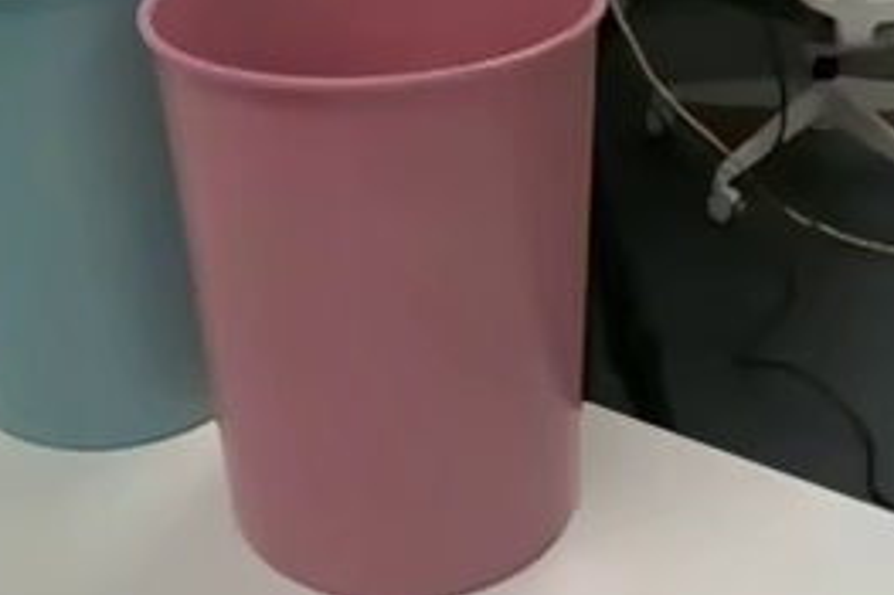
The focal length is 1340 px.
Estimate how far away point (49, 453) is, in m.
0.617
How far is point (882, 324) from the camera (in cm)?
218.4
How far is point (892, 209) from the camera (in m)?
2.508
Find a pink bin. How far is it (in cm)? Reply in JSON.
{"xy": [385, 198], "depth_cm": 42.5}
